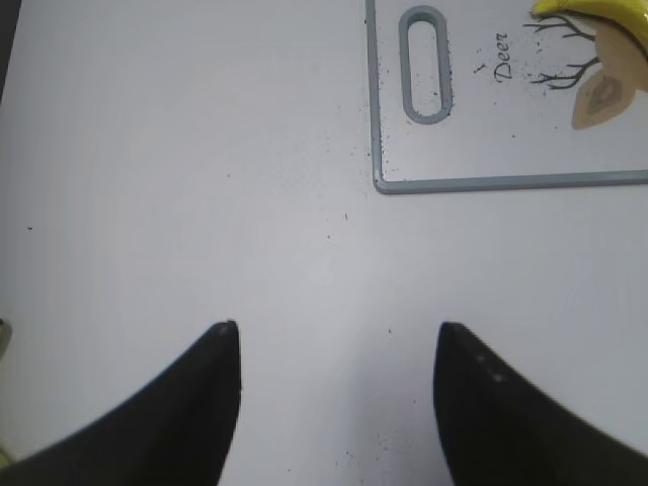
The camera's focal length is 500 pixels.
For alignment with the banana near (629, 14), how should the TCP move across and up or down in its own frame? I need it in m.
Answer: right 0.234 metres, up 0.092 metres
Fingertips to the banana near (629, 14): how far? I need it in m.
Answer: 0.413 metres
